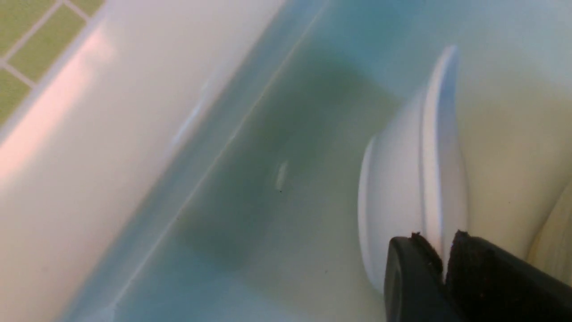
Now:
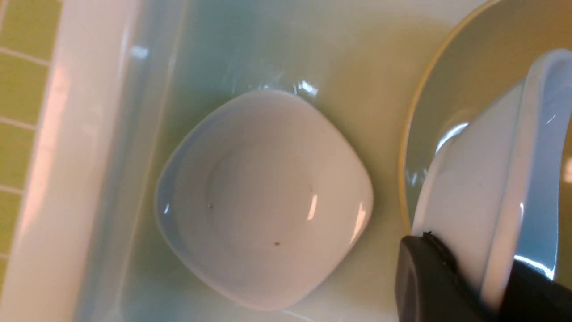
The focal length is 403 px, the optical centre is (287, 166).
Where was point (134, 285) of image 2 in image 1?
[137, 285]
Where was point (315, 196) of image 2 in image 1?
hidden
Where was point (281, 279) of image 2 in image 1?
out of view
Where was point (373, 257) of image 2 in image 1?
out of view
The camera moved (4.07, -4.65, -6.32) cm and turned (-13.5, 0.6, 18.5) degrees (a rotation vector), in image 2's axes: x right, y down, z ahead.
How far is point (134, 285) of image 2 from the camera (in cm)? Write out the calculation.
Match in image 1: (137, 285)
Lens distortion: small
Corrected for the turn = (137, 285) rotated by (13.5, -0.6, -18.5) degrees = (169, 228)
Disparity in y = 228 - 285 = -57 px
Pixels from centre = 228 - 166 = 62 px
Depth = (focal length * move down - pixels from centre * move ahead) / disparity = (403 * (-4.65) - 62 * (-6.32)) / (-57) = (-1873.95 - (-391.84)) / (-57) = -1482.11 / (-57) = 26.0 cm
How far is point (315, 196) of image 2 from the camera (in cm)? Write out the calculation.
Match in image 1: hidden, so can't triangulate
Depth by eye ≈ 28.1 cm
